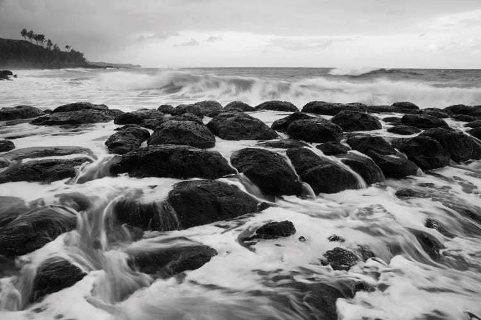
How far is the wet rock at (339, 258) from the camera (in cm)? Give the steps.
Edges: (321, 260), (358, 260)
Real size ≈ 36.9 cm
Size in pixels = 358 - 321 = 37 px
Focal length ≈ 330 px
Distance from the camera = focal length × real size / size in pixels = 330 × 36.9 / 37 = 329.1 cm
